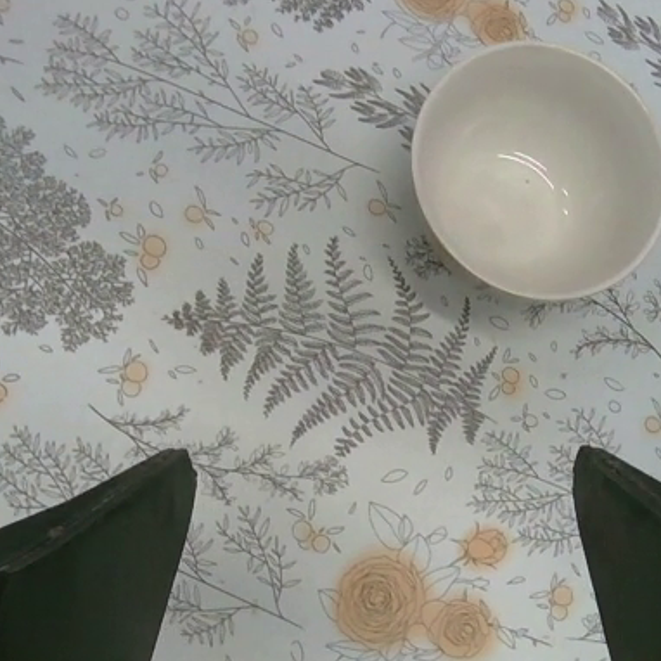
Is the cream bowl at pixel 539,166 neither left of the centre nor in the exact middle of the photo?
yes

If the goal is to get the cream bowl at pixel 539,166 farther from the photo's vertical midline, should I tap its right or left side?
left

